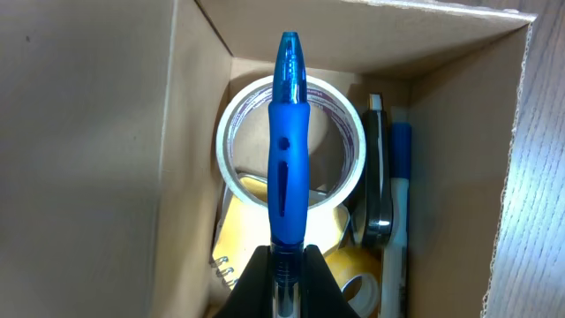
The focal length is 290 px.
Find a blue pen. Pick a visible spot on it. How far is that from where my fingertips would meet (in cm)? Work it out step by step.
Where the fingertips would meet: at (281, 261), depth ≈ 9.5 cm
Blue pen: at (289, 107), depth ≈ 7.2 cm
Ahead = object depth - fingertip depth = 7.2 - 9.5 = -2.3 cm
Right of the fingertips ≈ 0.2 cm
Down from the fingertips ≈ -4.7 cm
Total distance = √(ahead² + right² + down²) = √((-2.3)² + 0.2² + (-4.7)²) = 5.2 cm
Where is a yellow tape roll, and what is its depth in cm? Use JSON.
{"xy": [351, 263], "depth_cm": 18.6}
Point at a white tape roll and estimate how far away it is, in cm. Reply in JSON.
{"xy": [327, 98], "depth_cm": 17.8}
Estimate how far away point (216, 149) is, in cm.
16.4
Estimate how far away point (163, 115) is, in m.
0.109
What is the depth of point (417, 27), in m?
0.117
